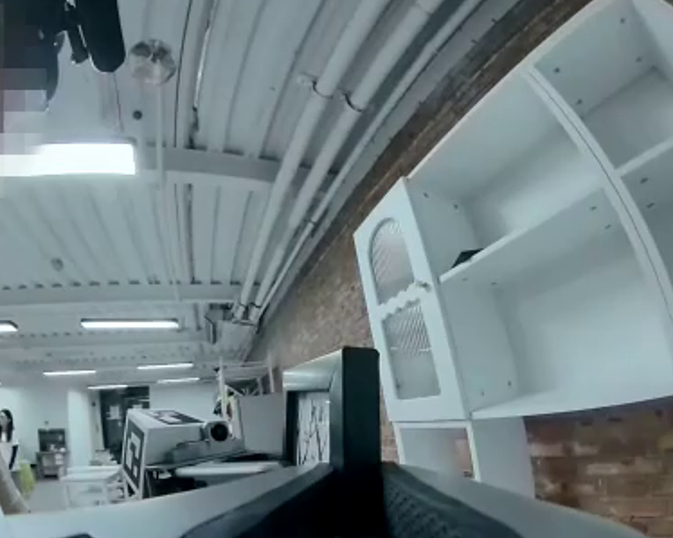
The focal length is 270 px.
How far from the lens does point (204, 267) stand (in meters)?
2.905

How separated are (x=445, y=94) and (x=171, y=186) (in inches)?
71.47

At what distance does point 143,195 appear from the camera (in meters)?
1.859

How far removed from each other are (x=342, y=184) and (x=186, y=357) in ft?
11.703

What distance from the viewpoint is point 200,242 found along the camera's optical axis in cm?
252.1

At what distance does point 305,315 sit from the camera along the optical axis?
7.645 feet

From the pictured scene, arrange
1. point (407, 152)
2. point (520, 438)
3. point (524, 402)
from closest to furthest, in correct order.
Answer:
point (524, 402)
point (520, 438)
point (407, 152)

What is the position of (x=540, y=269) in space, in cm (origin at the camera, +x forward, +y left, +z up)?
(60.4, -52.4, 2.2)

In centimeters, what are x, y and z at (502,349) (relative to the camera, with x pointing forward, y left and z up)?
(62.4, -44.5, -20.0)

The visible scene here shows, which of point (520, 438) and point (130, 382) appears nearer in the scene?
point (520, 438)

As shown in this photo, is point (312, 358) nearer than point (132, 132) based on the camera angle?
No

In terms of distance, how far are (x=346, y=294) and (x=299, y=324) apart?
919mm

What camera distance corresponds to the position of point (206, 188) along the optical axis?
197.6cm

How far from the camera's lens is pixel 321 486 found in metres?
0.081

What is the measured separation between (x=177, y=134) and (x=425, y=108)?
1.399m

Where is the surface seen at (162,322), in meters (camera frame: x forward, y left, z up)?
(2.991, 2.125, -0.573)

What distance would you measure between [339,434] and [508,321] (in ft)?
2.466

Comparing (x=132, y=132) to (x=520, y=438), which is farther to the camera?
(x=132, y=132)

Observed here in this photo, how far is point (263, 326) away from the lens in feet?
12.298

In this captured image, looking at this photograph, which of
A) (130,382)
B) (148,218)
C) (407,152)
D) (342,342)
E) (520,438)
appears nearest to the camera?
(520,438)

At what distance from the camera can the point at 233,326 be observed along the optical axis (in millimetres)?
3732

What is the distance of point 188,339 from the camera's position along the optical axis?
3.656 m

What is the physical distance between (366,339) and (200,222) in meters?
1.764
